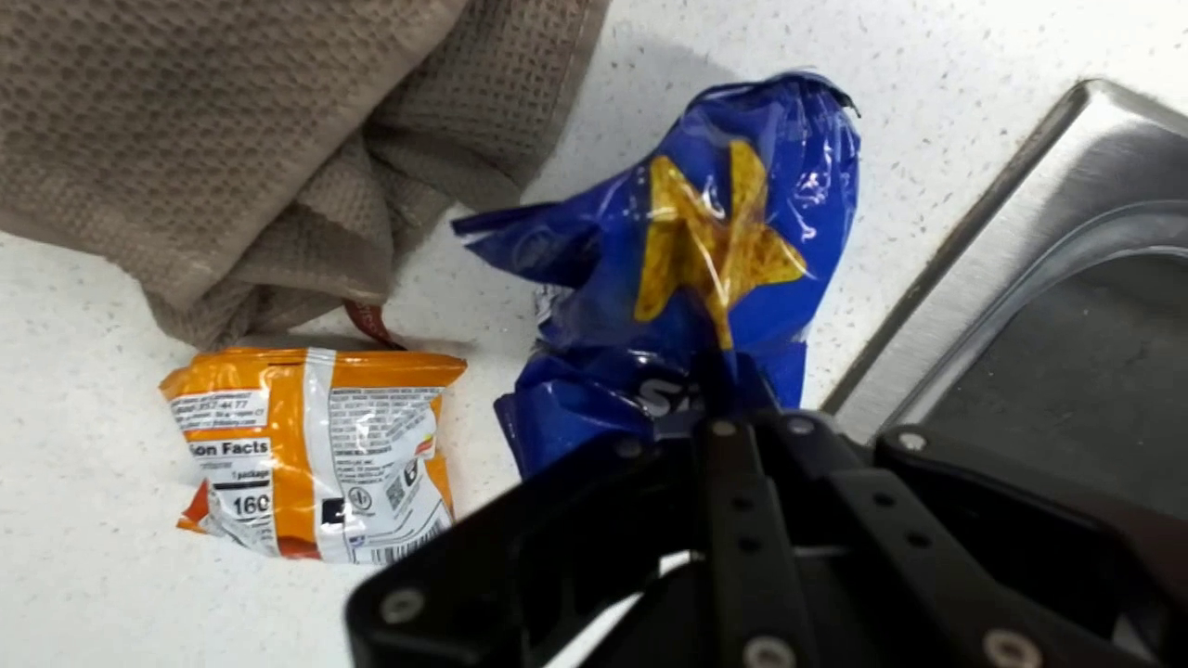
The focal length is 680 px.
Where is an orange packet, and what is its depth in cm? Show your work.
Pixel: (312, 456)
Edge pixels: (187, 448), (445, 462)
Span in pixels = sqrt((445 - 187)**2 + (462 - 448)**2) = 258 px
True span ~ 10.0 cm
Depth = focal length * true span / span in pixels = 680 * 10.0 / 258 = 26.4 cm
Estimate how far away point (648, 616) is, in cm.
8.7
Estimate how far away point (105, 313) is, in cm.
27.3
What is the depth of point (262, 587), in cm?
36.4
